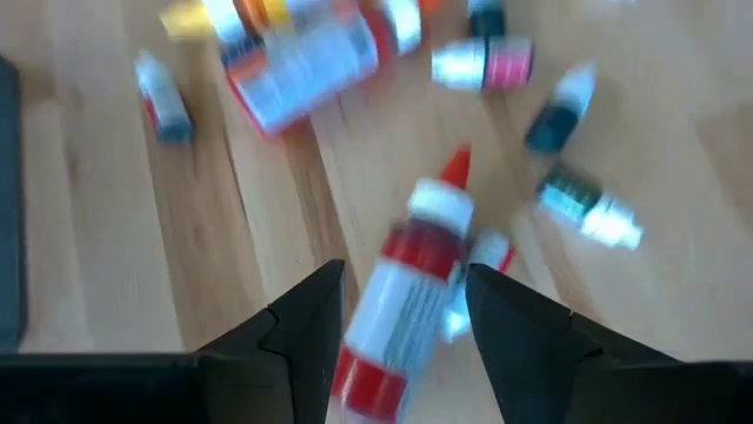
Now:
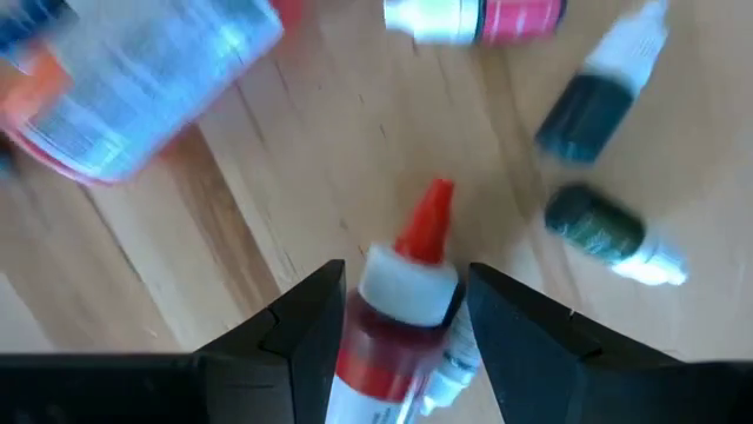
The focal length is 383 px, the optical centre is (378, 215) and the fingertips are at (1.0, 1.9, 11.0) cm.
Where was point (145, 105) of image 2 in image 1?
[299, 82]
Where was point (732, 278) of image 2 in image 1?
[677, 247]
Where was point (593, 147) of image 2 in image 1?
[558, 137]
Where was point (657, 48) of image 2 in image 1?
[590, 92]
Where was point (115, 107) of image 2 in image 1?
[285, 79]
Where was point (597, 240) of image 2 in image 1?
[568, 197]
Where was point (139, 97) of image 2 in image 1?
[297, 77]
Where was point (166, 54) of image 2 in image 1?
[317, 58]
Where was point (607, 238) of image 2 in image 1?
[574, 193]
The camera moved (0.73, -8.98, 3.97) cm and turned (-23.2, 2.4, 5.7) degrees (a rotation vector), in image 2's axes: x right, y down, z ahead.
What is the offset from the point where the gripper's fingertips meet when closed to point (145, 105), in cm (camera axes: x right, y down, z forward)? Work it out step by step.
Match in image 1: (299, 82)
Lens distortion: small
With the camera's turn undone = (299, 82) rotated by (23.2, -2.4, -5.7) degrees = (232, -124)
Shift in y = -124 - 105 = -229 px
Pixels from centre = -124 - 215 = -339 px
Depth = (focal length × move down - pixels from centre × move ahead) / shift = (383 × (-8.98) - (-339) × 3.97) / (-229) = (-3439.34 - (-1345.83)) / (-229) = -2093.51 / (-229) = 9.1 cm
Right of the camera = (x - centre x) × depth / focal length = (145 - 378) × 9.1 / 383 = -5.5 cm
Down from the camera = (y - centre y) × depth / focal length = (105 - 215) × 9.1 / 383 = -2.6 cm
Offset = (right, down, depth) - fingertips = (-5.5, -2.6, 9.1) - (1.0, 1.9, 11.0) = (-6.5, -4.5, -1.9) cm
Between the fingers? no
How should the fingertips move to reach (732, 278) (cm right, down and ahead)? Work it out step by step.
Match in image 1: (677, 247)
Lens distortion: small
With the camera's turn undone = (677, 247) rotated by (23.2, -2.4, -5.7) degrees = (664, 58)
Shift in y = 58 - 278 = -220 px
Pixels from centre = 58 - 215 = -157 px
Depth = (focal length × move down - pixels from centre × move ahead) / shift = (383 × (-8.98) - (-157) × 3.97) / (-220) = (-3439.34 - (-623.29)) / (-220) = -2816.05 / (-220) = 12.8 cm
Right of the camera ≈ 12.0 cm
Down from the camera ≈ 2.2 cm
Offset = (right, down, depth) - fingertips = (12.0, 2.2, 12.8) - (1.0, 1.9, 11.0) = (11.0, 0.3, 1.8) cm
Between the fingers? no
